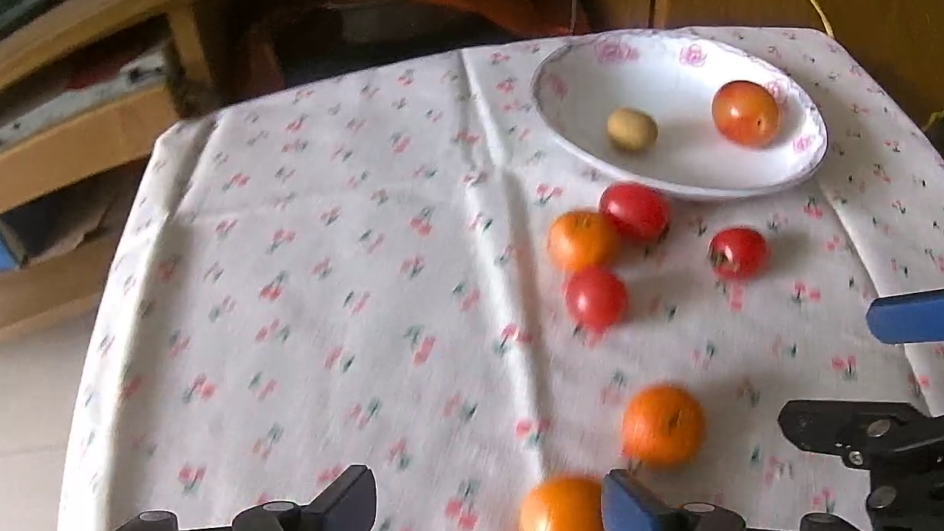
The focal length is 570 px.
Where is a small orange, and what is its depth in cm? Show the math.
Position in the image: (665, 421)
Endpoints: (663, 384), (663, 466)
Span in pixels = 466 − 384 = 82 px
Real span ≈ 3.1 cm
Distance = focal length × real span / span in pixels = 570 × 3.1 / 82 = 21.5 cm
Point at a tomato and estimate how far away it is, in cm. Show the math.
Position in the image: (639, 211)
Endpoints: (602, 195), (666, 227)
Span in pixels = √((666 − 602)² + (227 − 195)²) = 72 px
Real span ≈ 3.5 cm
Distance = focal length × real span / span in pixels = 570 × 3.5 / 72 = 27.7 cm
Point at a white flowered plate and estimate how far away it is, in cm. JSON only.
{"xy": [665, 74], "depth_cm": 35.2}
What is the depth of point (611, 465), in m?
0.217
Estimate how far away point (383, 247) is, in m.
0.290
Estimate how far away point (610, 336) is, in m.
0.252
